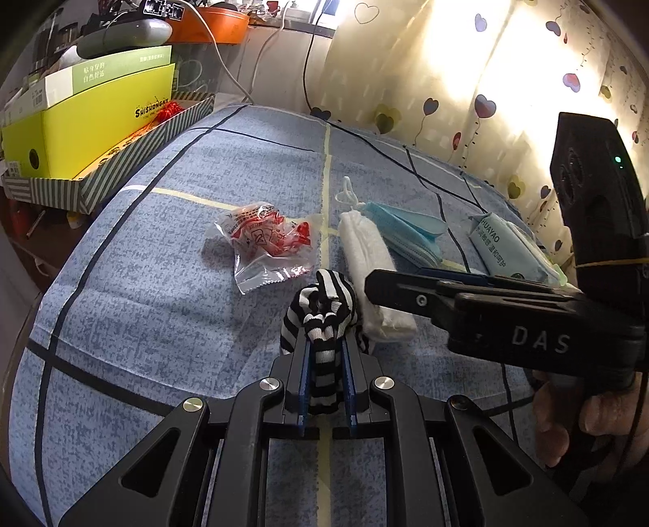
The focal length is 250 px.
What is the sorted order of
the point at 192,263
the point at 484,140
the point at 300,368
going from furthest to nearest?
the point at 484,140 > the point at 192,263 > the point at 300,368

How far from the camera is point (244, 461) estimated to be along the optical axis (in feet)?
0.151

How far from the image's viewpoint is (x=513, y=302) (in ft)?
0.212

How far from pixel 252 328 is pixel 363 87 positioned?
50.4 centimetres

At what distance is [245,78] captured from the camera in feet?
1.485

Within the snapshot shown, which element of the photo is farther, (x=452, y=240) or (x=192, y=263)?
(x=452, y=240)

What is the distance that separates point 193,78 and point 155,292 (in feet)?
1.623

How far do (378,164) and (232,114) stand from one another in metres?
0.254

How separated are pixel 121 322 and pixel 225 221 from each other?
0.308 ft

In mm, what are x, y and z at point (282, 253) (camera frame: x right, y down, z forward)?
(-25, -12, 155)

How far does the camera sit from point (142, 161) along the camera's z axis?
19.5cm

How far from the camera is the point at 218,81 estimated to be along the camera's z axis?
0.435 metres

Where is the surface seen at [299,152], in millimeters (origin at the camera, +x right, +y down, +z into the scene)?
(-29, -153, 292)

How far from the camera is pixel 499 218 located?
261 mm

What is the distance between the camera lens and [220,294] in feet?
0.453

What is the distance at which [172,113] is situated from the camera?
28.4 centimetres

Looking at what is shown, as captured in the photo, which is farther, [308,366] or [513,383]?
[513,383]

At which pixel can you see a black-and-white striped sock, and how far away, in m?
(323, 312), 0.122 m
